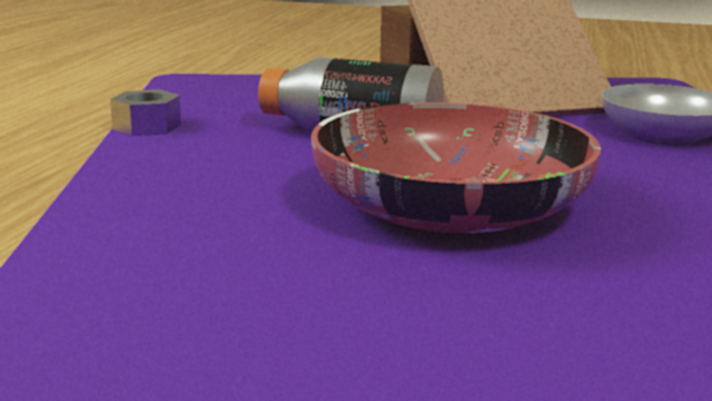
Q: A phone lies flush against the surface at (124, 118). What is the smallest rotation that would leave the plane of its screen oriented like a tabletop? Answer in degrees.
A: 90
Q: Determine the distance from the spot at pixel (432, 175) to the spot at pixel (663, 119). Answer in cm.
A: 16.0
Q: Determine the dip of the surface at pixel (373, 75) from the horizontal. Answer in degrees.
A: 35
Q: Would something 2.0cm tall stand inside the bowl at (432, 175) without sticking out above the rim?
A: yes
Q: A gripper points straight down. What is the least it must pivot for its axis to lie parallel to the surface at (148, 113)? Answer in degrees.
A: 0
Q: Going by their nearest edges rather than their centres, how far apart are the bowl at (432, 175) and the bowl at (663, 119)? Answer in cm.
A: 9.6
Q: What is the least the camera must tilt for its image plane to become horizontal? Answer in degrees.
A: 70
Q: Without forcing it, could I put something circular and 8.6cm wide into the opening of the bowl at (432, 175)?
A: yes
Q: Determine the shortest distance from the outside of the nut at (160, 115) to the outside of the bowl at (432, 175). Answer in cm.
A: 14.1
